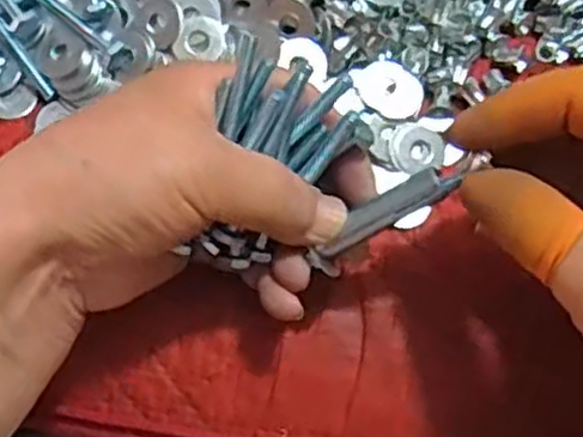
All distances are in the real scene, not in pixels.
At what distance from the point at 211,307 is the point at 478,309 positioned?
10.0cm

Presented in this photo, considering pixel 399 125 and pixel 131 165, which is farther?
pixel 399 125

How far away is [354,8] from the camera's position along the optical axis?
33.3 cm

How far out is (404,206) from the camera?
27.4 centimetres

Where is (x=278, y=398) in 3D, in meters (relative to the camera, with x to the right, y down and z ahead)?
(-0.005, 0.067, 0.312)

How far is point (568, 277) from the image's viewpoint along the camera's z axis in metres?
0.231

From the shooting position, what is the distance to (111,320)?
31.4 cm

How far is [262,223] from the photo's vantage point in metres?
0.268

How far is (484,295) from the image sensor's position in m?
0.313

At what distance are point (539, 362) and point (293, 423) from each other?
94 millimetres

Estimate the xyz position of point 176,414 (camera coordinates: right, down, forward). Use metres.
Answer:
(-0.044, 0.075, 0.316)

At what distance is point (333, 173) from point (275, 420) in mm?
98

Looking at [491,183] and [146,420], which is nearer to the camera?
[491,183]

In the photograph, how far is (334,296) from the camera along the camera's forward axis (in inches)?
12.40

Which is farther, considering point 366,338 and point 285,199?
point 366,338

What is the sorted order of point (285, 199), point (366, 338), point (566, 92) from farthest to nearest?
point (366, 338) > point (285, 199) > point (566, 92)

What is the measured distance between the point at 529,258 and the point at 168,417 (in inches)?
6.03

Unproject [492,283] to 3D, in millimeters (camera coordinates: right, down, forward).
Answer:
(76, 24, 313)

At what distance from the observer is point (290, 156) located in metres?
0.286

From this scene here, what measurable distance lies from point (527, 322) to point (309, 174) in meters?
0.100

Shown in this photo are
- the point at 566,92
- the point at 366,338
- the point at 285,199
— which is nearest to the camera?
the point at 566,92

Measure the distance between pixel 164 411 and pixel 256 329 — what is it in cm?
4.8

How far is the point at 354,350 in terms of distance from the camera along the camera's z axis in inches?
12.18
